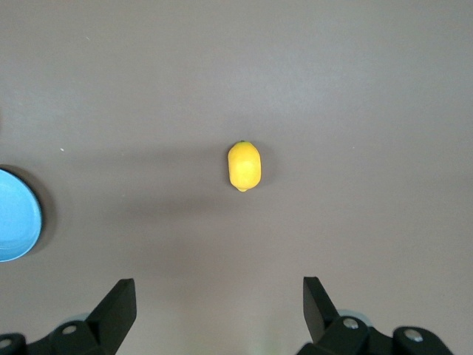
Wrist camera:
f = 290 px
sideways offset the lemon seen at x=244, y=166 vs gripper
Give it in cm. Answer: 2.5 right
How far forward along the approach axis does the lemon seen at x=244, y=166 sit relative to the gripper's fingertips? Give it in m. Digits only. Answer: 0.337
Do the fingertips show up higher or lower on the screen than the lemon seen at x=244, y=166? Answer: lower
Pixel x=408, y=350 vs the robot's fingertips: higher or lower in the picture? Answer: lower
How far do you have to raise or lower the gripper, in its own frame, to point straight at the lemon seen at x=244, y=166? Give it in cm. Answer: 4.3 up
